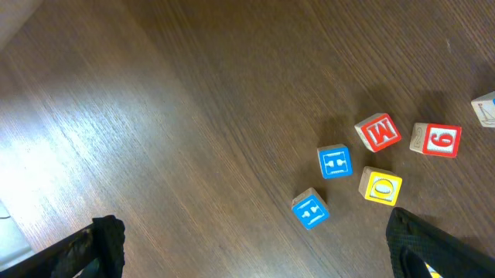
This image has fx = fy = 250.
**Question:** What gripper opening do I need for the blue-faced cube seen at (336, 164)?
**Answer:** 3 cm.

